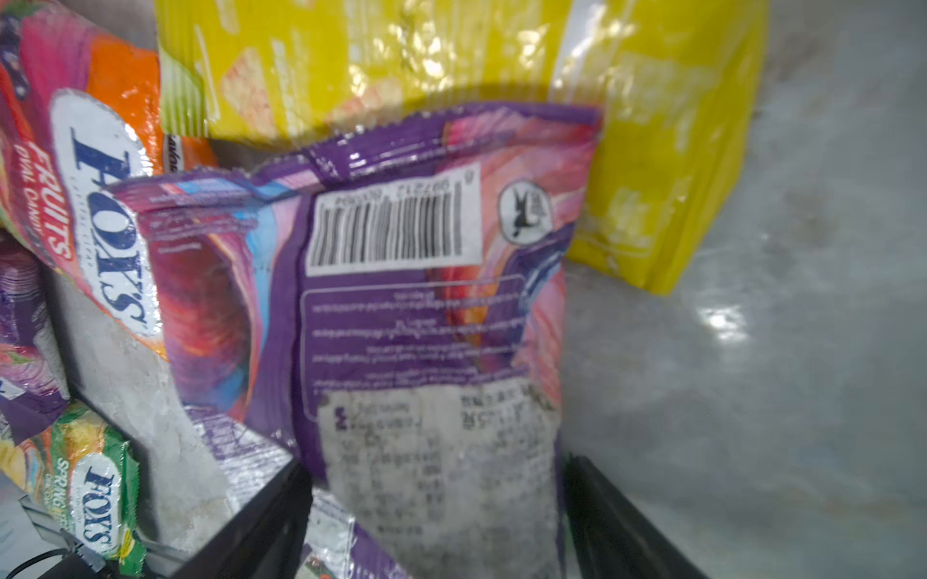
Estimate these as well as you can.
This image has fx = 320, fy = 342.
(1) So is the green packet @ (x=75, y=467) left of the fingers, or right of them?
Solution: left
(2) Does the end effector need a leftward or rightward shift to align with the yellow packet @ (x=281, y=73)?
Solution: left
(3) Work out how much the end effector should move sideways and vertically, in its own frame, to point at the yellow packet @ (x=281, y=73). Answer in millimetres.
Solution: left 35 millimetres, up 96 millimetres
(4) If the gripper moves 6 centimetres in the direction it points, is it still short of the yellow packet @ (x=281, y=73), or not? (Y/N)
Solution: N
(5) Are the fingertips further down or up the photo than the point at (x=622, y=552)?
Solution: up
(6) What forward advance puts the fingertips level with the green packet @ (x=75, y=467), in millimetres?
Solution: roughly 102 millimetres
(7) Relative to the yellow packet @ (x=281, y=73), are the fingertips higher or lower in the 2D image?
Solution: lower
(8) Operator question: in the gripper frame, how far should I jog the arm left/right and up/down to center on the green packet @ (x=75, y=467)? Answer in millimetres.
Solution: left 270 millimetres, down 133 millimetres
